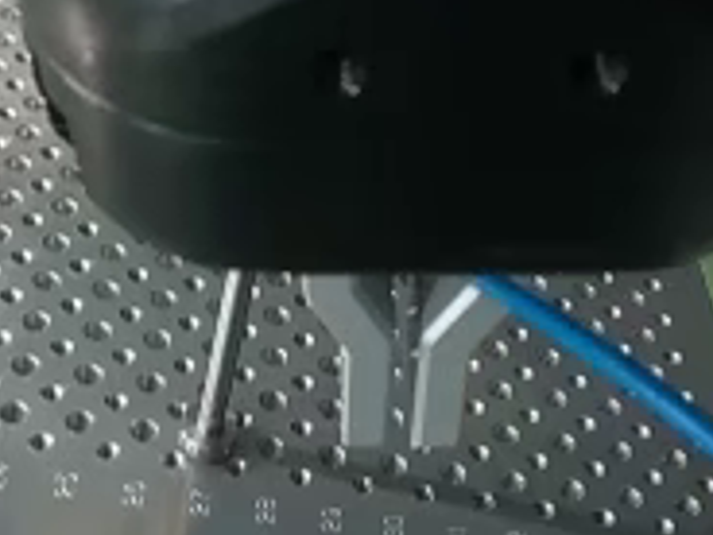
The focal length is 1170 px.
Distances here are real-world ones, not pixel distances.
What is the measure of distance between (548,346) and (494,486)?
0.07 m

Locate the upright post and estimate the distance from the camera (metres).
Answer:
(222, 362), 0.338 metres

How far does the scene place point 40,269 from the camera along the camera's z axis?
40.3cm

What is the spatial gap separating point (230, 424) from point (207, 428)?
17 mm

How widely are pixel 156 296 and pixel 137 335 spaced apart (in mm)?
22

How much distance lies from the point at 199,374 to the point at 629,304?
17.6 centimetres

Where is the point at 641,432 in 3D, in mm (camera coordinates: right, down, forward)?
(99, 58, 412)

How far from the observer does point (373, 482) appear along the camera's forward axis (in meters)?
0.37

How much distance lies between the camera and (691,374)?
43.9 cm

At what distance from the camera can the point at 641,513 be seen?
382 mm

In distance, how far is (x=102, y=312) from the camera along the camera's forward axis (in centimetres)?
39.5

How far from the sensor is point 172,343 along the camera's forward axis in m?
0.39

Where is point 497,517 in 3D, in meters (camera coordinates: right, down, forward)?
(0.045, 0.079, 0.368)

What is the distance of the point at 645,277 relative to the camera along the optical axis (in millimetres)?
476

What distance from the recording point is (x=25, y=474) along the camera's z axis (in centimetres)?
33.9
